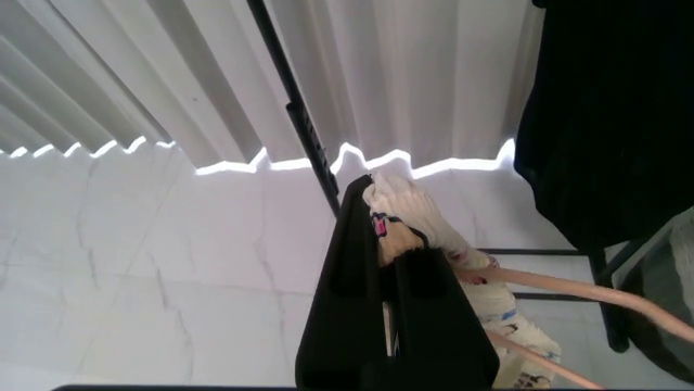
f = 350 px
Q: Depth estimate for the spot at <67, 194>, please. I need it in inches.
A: 64.8 inches
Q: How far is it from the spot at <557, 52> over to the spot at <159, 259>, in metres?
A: 1.414 metres
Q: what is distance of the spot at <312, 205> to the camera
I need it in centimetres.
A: 136.6 centimetres
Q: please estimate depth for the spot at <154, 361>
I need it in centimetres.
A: 113.8 centimetres
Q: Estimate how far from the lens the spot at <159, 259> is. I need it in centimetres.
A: 136.1 centimetres
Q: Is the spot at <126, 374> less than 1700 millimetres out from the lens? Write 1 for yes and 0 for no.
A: 1
